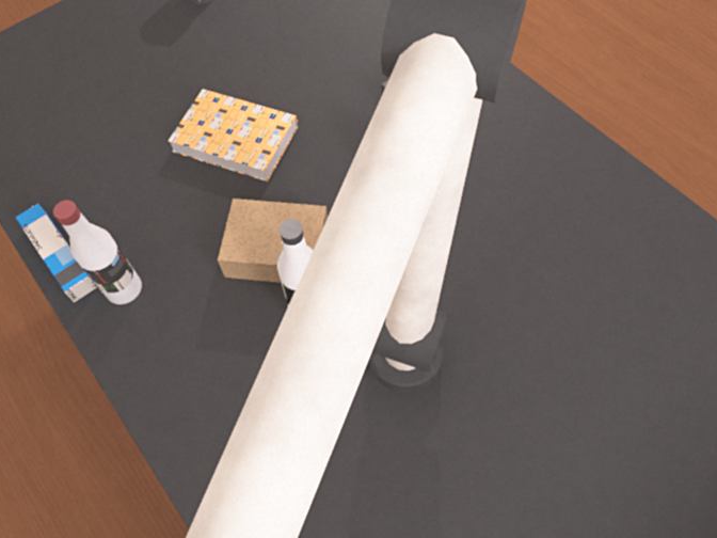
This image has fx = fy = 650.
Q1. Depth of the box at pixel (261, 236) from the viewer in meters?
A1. 1.031 m.

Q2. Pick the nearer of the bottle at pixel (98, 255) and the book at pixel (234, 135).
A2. The bottle.

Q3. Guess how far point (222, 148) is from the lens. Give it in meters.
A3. 1.154 m.

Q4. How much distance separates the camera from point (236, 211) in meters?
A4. 1.055 m.

